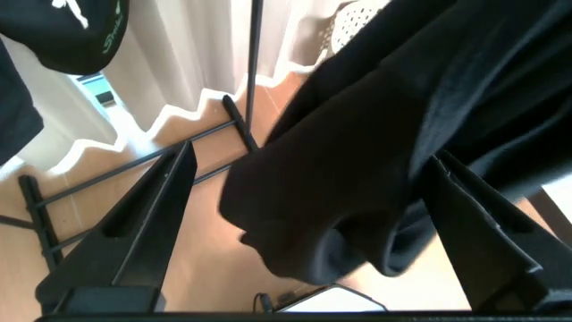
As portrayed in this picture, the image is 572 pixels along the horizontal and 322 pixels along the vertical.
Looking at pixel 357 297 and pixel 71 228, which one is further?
pixel 71 228

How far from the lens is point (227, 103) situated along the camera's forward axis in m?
1.208

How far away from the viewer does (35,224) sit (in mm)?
931

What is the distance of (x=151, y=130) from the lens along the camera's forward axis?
1127mm

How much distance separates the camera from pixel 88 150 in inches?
42.32

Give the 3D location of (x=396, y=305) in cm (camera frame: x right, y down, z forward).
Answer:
(39.4, 51.5, 102.3)

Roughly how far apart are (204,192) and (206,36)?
1.775 ft

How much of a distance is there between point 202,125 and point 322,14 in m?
0.621

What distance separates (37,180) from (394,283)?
132.0 centimetres

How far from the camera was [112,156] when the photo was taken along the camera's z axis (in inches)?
42.55

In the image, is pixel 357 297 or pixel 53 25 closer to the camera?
pixel 53 25

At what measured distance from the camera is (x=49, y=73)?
713 mm

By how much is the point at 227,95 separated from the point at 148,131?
13.47 inches

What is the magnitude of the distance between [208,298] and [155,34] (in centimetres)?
81.5

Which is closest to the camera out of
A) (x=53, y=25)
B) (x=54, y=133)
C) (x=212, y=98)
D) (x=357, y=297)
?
(x=53, y=25)

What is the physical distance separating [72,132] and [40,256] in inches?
16.14

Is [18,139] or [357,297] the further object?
[357,297]

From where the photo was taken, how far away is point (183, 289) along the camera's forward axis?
3.133ft

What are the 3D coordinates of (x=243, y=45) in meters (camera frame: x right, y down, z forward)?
(-0.150, -0.416, 1.055)

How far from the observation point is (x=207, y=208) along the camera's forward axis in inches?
41.87

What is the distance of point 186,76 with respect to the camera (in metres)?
0.961

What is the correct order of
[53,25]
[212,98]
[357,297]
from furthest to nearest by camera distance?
[212,98] → [357,297] → [53,25]

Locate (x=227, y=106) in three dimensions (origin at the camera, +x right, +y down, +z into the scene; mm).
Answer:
(-238, -221, 1210)
